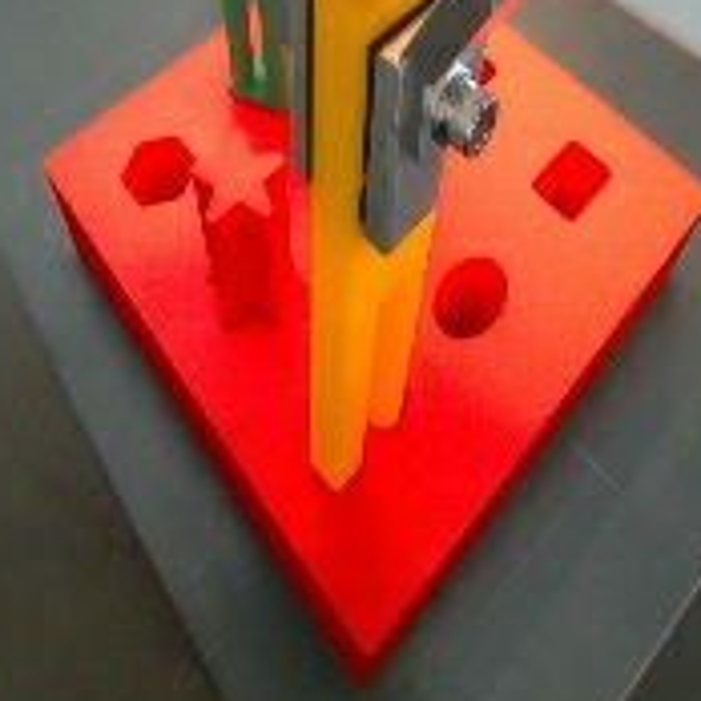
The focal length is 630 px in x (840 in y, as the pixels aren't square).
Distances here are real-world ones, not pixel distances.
What is the Euclidean distance between point (x=114, y=167) and point (x=70, y=449)? around 0.102 meters
Tell me how far into the scene point (x=114, y=167) sits, measured from the camera. around 0.298 meters
Which is further off, point (x=396, y=449) or point (x=650, y=384)? point (x=650, y=384)
Find the distance between point (x=562, y=211) and point (x=22, y=429). around 0.275 meters
Depth of point (x=562, y=211) from the viewer? around 0.337 meters
Estimate the true distance between point (x=650, y=384) and point (x=243, y=553). around 0.203 meters
